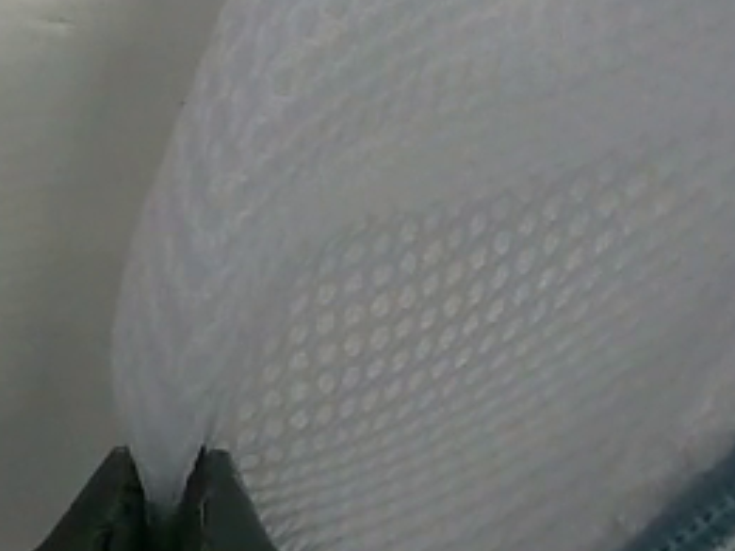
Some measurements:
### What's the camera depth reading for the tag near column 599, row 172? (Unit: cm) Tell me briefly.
I can't find the tag in this picture.

### Point to the netting, then give the depth in cm.
column 597, row 165, 18 cm

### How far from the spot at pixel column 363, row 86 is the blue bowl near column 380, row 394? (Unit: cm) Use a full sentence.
I can't answer that: there isn't a blue bowl in the photo.

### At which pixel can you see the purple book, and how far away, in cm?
This image doesn't seem to have a purple book in it.

